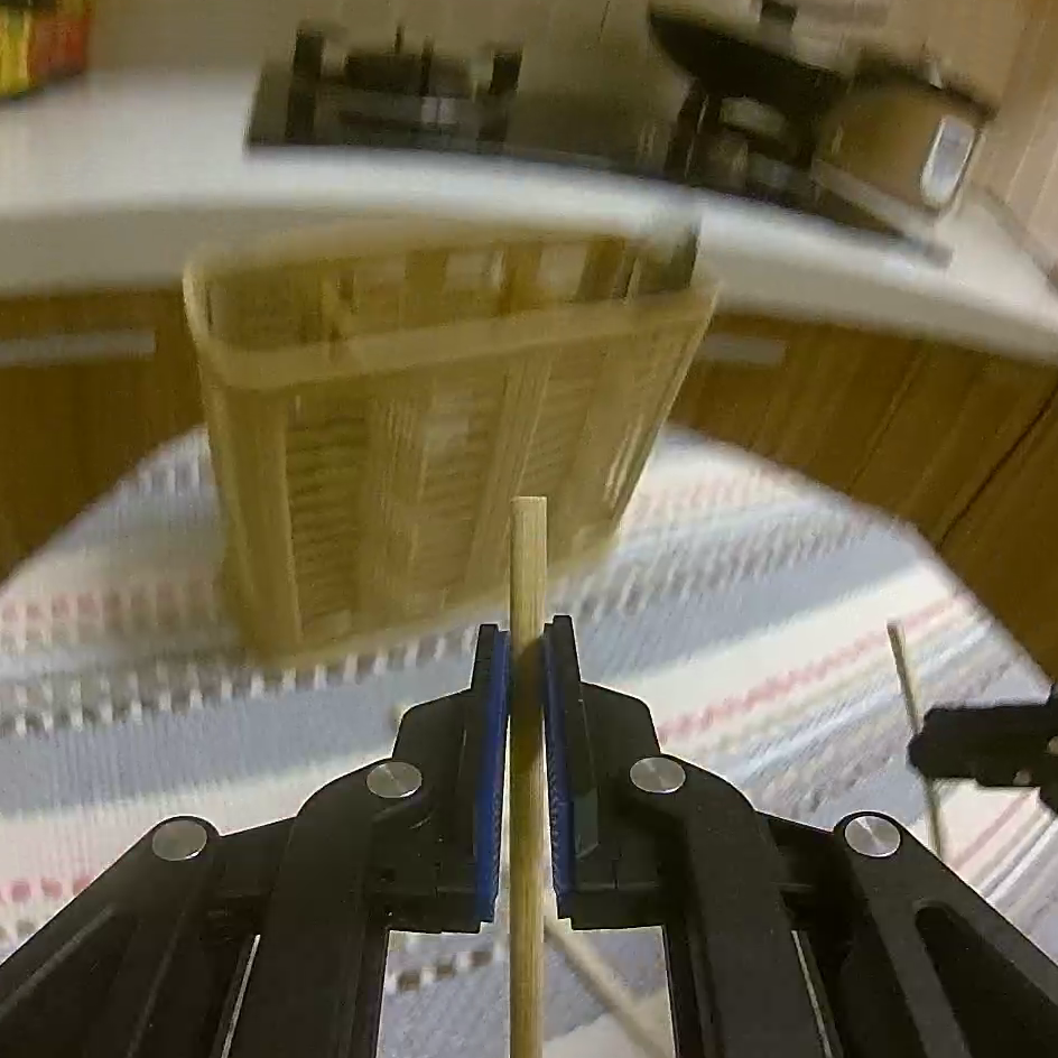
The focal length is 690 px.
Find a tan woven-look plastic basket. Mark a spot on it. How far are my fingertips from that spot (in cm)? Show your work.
Where the fingertips would meet: at (526, 655), depth ~ 13.1 cm
Tan woven-look plastic basket: at (395, 382), depth ~ 18.6 cm
Forward = object depth - fingertip depth = 18.6 - 13.1 = 5.5 cm
Right of the fingertips ~ -3.6 cm
Down from the fingertips ~ -6.0 cm
Total distance = sqrt(forward**2 + right**2 + down**2) = sqrt(5.5**2 + (-3.6)**2 + (-6.0)**2) = 8.9 cm
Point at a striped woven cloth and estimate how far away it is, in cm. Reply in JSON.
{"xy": [102, 701], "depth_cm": 22.4}
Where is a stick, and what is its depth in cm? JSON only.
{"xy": [531, 569], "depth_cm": 12.6}
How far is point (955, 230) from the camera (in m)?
0.868
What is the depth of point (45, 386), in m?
0.357
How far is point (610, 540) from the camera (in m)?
0.335
